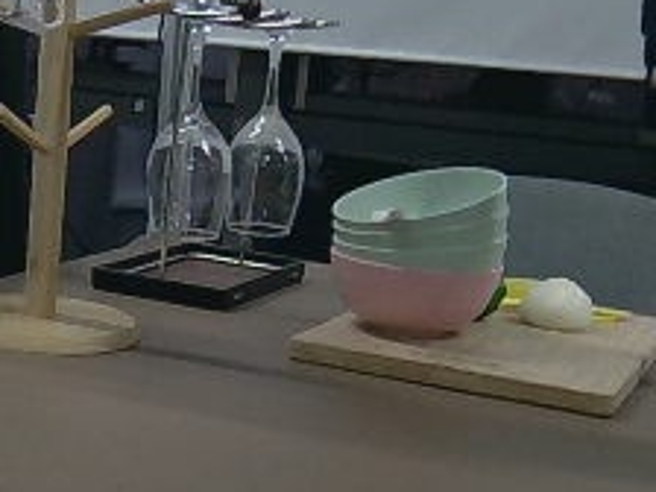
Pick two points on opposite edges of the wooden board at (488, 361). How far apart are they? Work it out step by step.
Actual size ≈ 26.5 cm
Edges: (293, 357), (648, 365)
Size in the image = sqrt((648 - 293)^2 + (365 - 357)^2) = 355 px
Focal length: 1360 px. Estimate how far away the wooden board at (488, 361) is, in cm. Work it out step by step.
Distance from the camera = focal length * actual size / size in the image = 1360 * 26.5 / 355 = 101.5 cm
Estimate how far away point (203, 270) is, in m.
1.305
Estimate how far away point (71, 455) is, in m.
0.755
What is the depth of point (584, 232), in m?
2.298
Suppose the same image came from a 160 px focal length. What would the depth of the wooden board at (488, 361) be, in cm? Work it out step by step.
Distance from the camera = focal length * actual size / size in the image = 160 * 26.5 / 355 = 11.9 cm
